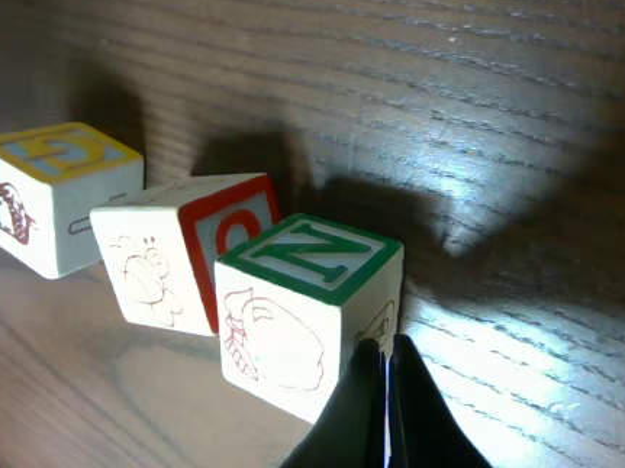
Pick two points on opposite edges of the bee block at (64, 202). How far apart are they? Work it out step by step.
Real size ≈ 4.2 cm
Edge pixels: (53, 126), (75, 270)
Size in pixels = √((75 - 53)² + (270 - 126)²) = 146 px
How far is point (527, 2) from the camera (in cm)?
7.8
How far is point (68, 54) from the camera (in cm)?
13.5
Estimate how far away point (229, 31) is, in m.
0.107
